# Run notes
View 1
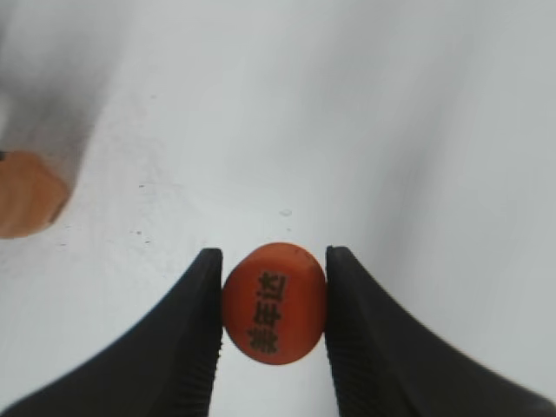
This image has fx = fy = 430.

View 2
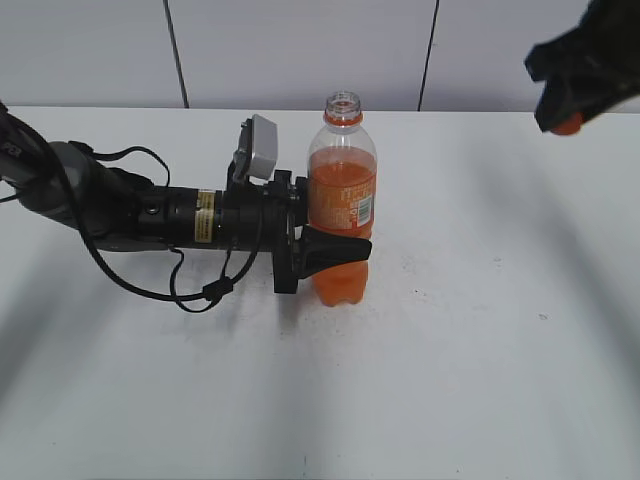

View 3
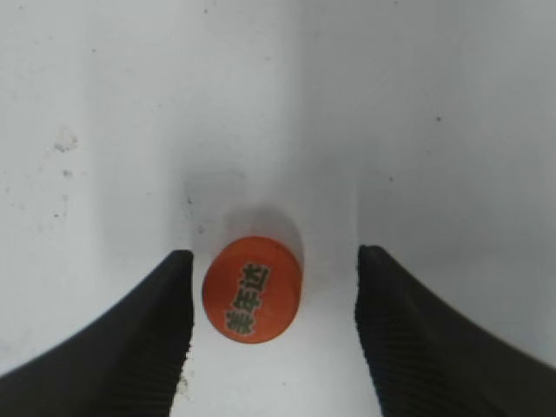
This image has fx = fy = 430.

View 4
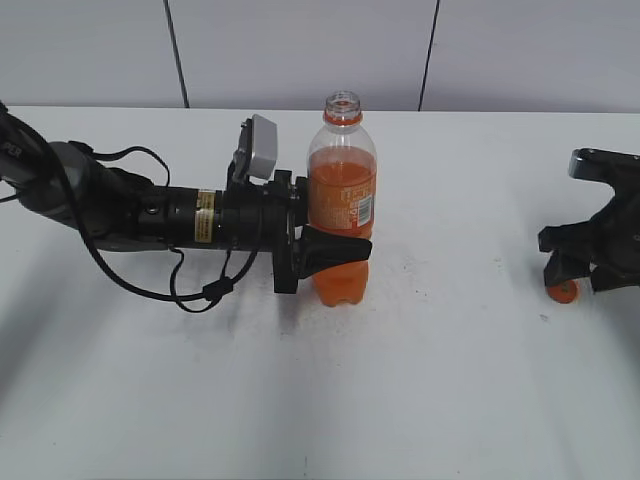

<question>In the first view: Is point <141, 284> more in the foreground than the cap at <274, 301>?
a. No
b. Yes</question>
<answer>a</answer>
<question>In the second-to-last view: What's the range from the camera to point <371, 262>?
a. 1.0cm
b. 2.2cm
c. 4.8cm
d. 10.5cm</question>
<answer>d</answer>
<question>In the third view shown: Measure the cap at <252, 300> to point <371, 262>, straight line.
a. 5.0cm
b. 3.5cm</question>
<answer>b</answer>
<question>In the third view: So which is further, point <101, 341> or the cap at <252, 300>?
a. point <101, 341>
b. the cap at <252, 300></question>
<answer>b</answer>
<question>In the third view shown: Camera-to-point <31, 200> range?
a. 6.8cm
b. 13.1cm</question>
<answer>b</answer>
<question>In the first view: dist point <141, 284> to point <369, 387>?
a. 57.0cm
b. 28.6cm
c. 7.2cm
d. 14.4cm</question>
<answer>b</answer>
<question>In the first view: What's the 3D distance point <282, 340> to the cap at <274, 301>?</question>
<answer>1.0cm</answer>
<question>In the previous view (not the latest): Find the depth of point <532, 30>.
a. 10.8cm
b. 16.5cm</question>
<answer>a</answer>
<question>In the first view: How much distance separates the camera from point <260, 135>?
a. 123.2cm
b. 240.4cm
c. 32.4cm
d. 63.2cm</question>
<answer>c</answer>
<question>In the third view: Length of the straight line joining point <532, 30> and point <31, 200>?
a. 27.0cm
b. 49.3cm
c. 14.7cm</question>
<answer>c</answer>
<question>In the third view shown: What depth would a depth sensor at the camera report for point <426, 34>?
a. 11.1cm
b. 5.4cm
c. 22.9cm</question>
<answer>a</answer>
